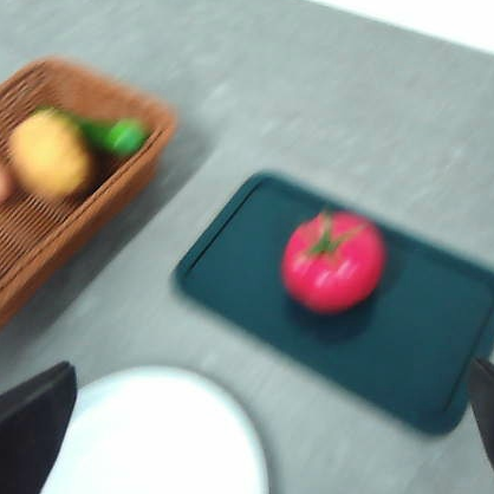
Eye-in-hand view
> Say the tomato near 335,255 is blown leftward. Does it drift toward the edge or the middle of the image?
the middle
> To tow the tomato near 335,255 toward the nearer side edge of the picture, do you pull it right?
yes
